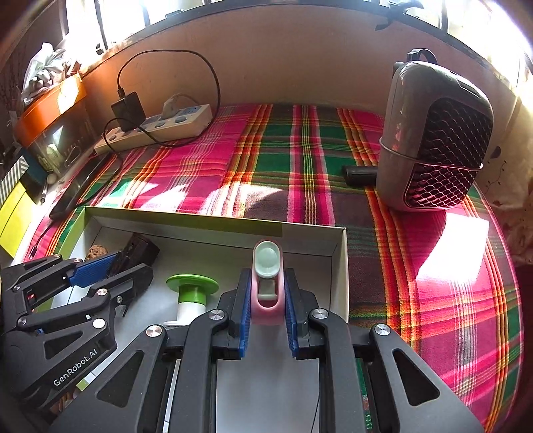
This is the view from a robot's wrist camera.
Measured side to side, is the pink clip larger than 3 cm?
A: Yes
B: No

B

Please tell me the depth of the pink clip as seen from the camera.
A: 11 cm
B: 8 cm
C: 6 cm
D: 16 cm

A

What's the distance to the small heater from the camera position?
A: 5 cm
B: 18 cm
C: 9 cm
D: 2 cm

C

